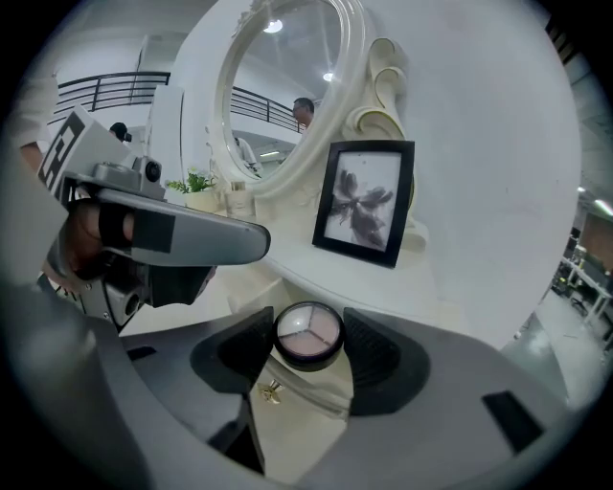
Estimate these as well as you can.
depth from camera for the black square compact I'd need a view that shows the black square compact, and this one doesn't.
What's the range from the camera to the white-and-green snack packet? No white-and-green snack packet in view, so I can't say.
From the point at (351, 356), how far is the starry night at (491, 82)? I can't find the starry night in this picture.
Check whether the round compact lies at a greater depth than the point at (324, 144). No.
